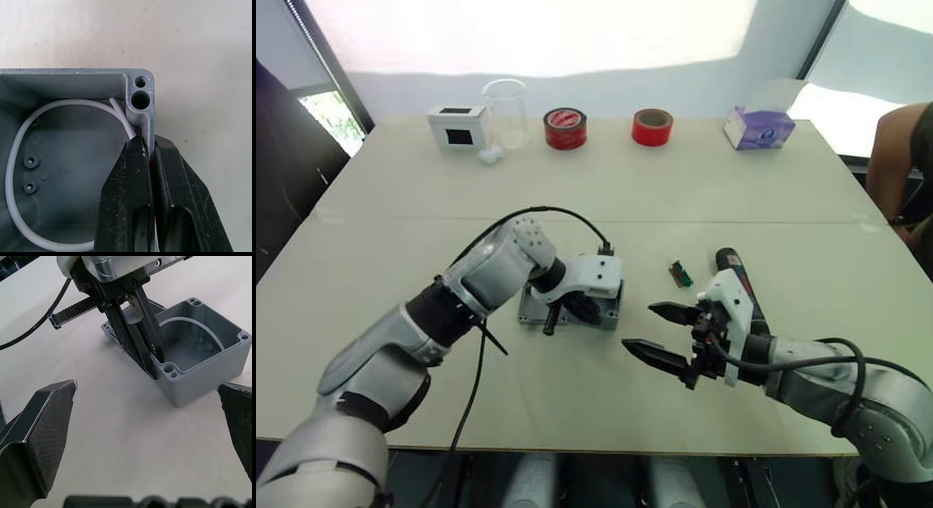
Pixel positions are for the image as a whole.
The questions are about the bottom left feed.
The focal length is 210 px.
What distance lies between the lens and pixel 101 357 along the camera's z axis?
256mm

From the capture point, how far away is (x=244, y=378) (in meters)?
0.174

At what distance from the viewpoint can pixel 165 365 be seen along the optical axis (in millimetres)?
155

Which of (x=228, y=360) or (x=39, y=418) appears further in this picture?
(x=228, y=360)

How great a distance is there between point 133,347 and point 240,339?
3.15 inches

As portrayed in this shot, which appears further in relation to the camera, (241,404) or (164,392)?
(164,392)

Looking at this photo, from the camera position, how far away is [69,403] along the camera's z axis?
97 millimetres

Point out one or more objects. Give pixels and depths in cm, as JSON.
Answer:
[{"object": "box", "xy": [195, 356], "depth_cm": 19.9}]

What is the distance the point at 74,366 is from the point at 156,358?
0.448 feet

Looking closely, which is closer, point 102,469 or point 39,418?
point 39,418

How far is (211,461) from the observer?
0.476 ft

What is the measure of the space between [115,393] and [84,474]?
80mm

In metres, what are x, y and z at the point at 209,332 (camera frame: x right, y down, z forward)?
(0.073, -0.043, 0.178)

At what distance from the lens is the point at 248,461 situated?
77 mm

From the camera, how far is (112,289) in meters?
0.138

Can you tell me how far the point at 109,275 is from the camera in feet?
0.309

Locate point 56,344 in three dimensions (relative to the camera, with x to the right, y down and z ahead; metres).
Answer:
(-0.104, -0.056, 0.307)

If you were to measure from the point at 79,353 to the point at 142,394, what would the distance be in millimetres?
121
